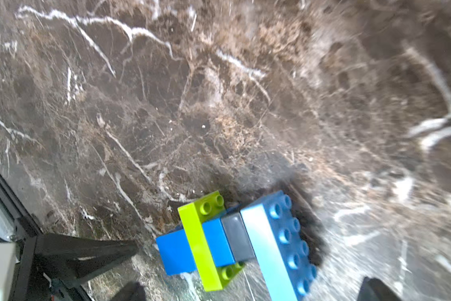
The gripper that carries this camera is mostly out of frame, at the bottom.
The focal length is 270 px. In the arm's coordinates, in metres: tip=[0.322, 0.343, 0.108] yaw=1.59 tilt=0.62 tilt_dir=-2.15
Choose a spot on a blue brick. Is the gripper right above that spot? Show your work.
Blue brick: pixel (271, 225)
Going straight down, the gripper lands at: (333, 202)
Error right in the image: about -0.030 m
Error up in the image: about -0.010 m
Image right, in the arm's axes = (cos(yaw), sin(yaw)) = (cos(1.59), sin(1.59)) = (-0.019, 1.000)
Image up, in the arm's axes = (-sin(yaw), cos(yaw)) = (-1.000, -0.019)
Move = error right * image right + error up * image up = -0.030 * (-0.019, 1.000) + (-0.010) * (-1.000, -0.019) = (0.011, -0.030) m
Goal = tip + move = (0.322, 0.343) + (0.011, -0.030) = (0.333, 0.313) m
Length of the move = sqrt(0.011^2 + (-0.030)^2) = 0.032 m
Lined up (within 0.02 m)? 0.032 >= 0.02, so no
